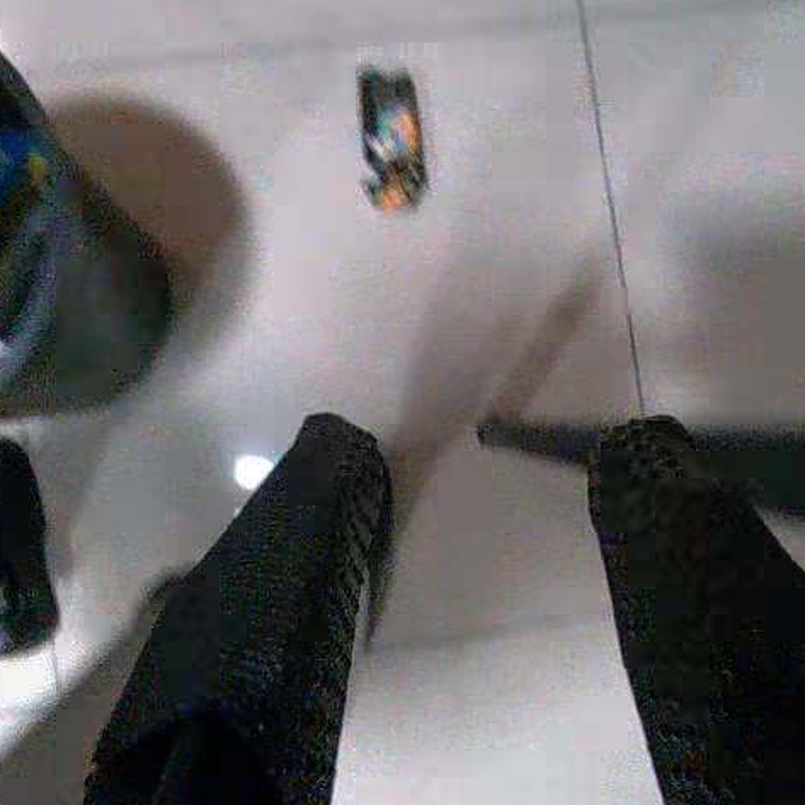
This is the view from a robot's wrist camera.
In this image, is the small wrapper narrower than 10cm? (Y/N)
Y
Guess the length of the small wrapper. Give it in centimetres. Digits only.
12.6
Depth estimate for the small wrapper, please. Give it in centimetres. Digits only.
60.6
